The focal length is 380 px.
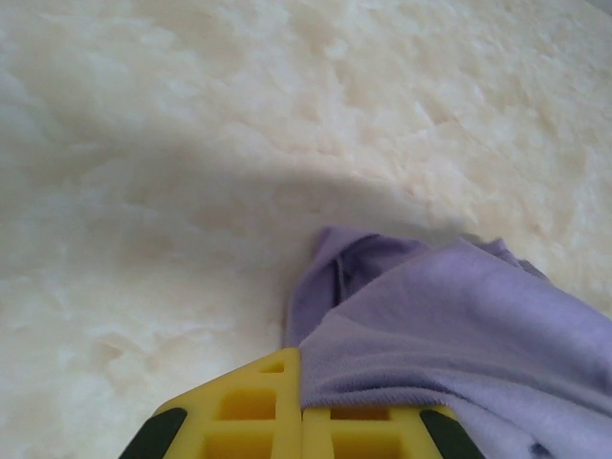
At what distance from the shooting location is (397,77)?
0.31 m

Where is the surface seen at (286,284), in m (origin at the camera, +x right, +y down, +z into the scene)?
(-0.008, 0.032, 0.231)

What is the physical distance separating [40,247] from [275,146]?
14.4 centimetres

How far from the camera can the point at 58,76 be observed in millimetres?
201

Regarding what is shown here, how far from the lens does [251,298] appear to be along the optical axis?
21.9 centimetres

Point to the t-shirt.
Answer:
[459, 316]

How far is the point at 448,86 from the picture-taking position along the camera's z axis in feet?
1.12

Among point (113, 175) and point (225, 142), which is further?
point (225, 142)

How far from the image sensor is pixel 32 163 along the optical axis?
0.611 feet

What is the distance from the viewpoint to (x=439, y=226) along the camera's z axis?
0.30m

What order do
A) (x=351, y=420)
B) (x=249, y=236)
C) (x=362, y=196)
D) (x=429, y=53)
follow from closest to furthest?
(x=351, y=420)
(x=249, y=236)
(x=362, y=196)
(x=429, y=53)

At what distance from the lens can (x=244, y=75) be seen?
251 mm

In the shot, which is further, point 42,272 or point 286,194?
point 286,194

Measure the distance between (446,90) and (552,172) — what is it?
0.15 m

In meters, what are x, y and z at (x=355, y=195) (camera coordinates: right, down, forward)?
(0.040, -0.026, 0.268)

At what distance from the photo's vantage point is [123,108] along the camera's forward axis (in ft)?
0.69

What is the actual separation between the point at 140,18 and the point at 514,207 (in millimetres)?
336

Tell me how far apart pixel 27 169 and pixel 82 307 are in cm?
7.4
